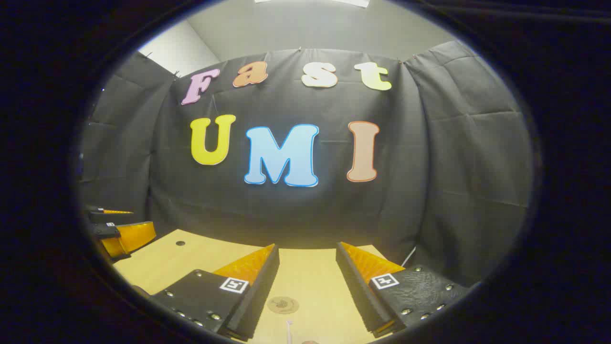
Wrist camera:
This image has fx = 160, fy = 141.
What's the depth of pixel [300, 172] in this frame? -> 664 millimeters
Does pixel [205, 151] lie farther from the camera than the round coaster @ [282, 305]? Write 1 for yes and 0 for no. -> 1
Along the viewing direction, how far away is pixel [225, 262]? -> 542 millimeters
Compare the depth of pixel [299, 239] and pixel [282, 272]; which is closer to the camera? -> Pixel [282, 272]
